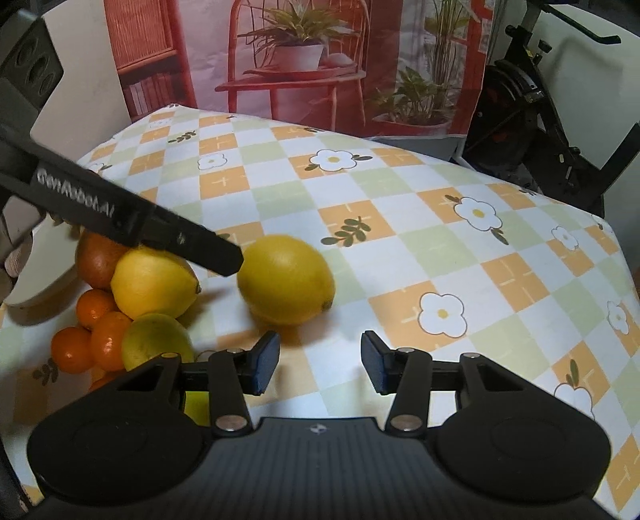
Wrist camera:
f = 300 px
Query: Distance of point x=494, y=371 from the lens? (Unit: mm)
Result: 73 millimetres or so.
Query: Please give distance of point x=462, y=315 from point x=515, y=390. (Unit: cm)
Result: Around 14.9 centimetres, point to point.
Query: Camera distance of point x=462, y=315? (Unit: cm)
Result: I'd say 20.2 centimetres.
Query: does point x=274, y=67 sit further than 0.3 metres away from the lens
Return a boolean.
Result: true
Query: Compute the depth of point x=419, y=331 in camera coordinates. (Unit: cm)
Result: Depth: 19.6 centimetres.
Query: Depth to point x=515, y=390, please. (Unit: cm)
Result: I'd estimate 6.3 centimetres.
